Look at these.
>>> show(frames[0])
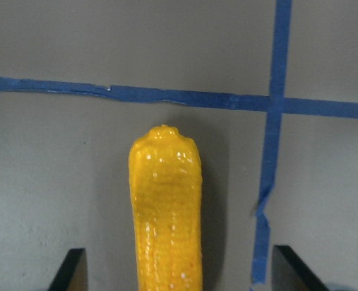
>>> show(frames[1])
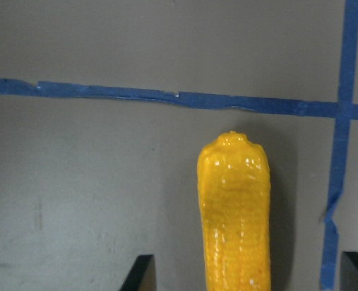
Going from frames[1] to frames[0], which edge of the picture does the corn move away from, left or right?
right
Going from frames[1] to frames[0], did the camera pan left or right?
right
